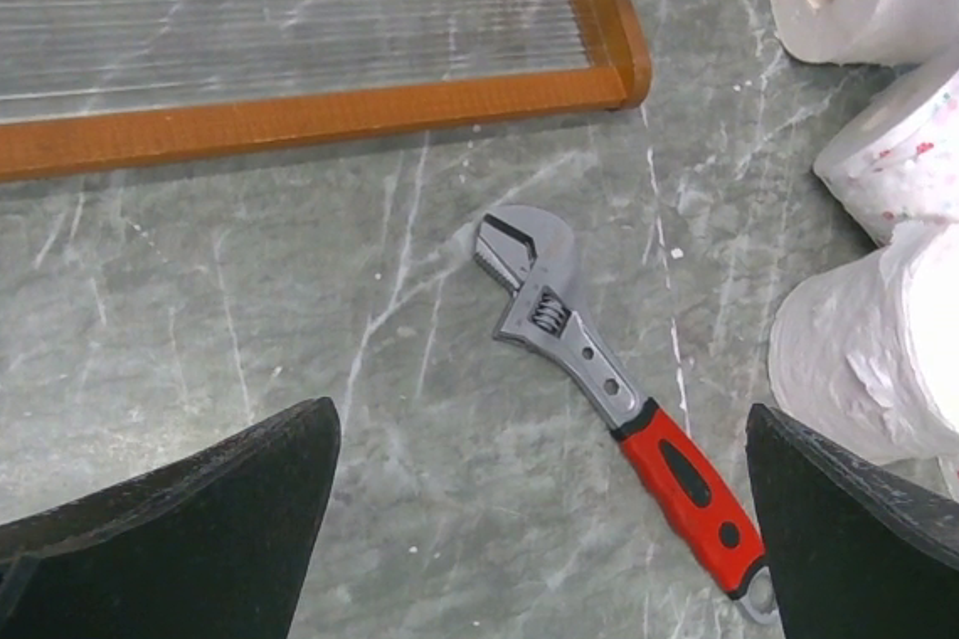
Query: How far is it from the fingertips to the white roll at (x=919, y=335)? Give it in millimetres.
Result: 243mm
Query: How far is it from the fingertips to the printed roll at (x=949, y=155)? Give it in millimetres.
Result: 325mm
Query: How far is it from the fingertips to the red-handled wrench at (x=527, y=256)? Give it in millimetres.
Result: 218mm
